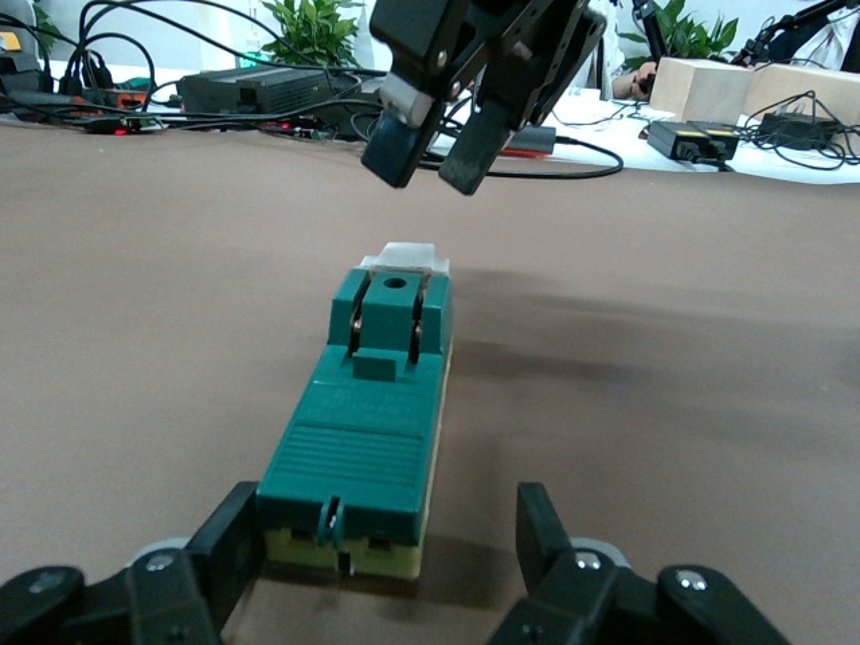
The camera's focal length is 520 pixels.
How wide does the switch measure? Roughly is fine.
=> About 2 in
